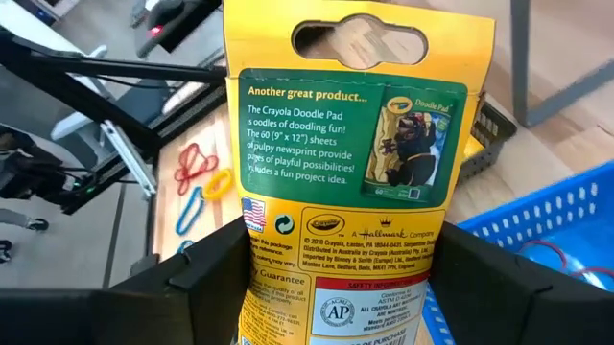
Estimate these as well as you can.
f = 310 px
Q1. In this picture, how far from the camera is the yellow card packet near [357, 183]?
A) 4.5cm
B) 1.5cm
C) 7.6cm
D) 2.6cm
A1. C

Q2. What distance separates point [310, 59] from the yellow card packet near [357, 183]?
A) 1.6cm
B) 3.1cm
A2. B

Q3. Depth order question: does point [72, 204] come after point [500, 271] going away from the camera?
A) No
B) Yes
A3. B

